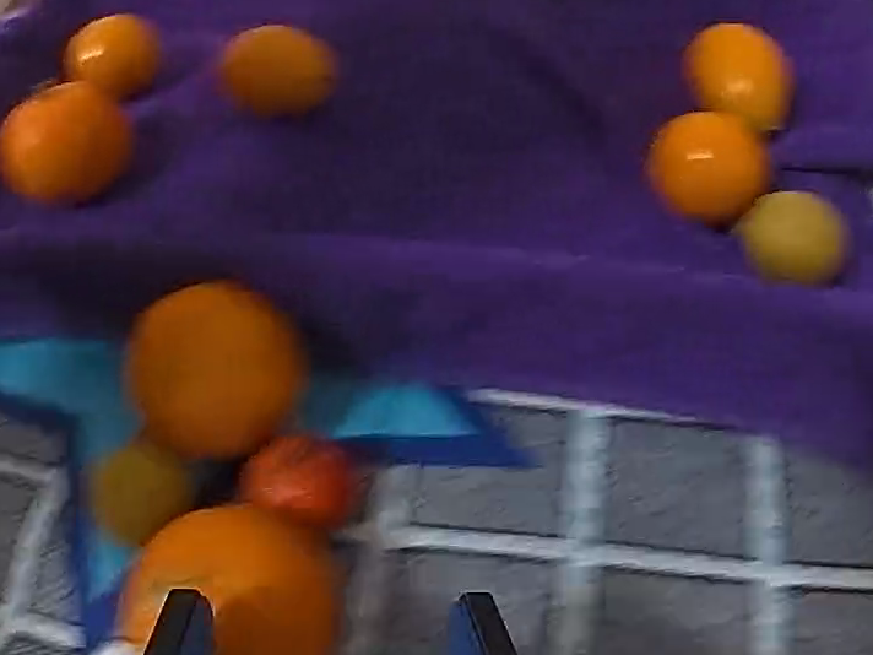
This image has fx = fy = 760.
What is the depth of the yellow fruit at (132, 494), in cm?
17.0
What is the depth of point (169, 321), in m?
0.16
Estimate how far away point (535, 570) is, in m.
0.15
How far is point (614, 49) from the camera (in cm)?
23.2
